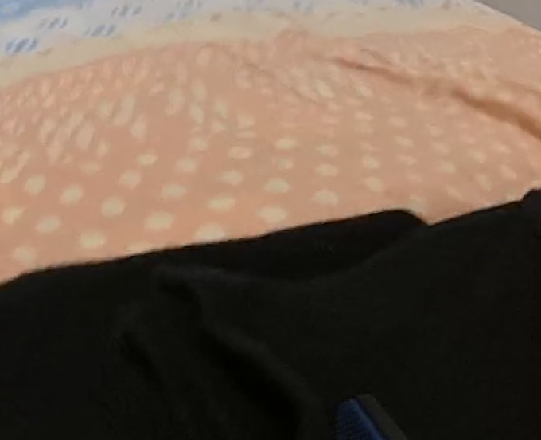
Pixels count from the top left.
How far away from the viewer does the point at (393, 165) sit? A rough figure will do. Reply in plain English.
The point at (393, 165) sits about 21 centimeters away.
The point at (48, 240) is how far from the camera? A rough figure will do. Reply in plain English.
The depth is 16 centimeters.
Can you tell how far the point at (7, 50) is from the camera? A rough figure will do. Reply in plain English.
About 37 centimeters.
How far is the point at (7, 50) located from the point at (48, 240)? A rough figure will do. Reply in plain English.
approx 29 centimeters
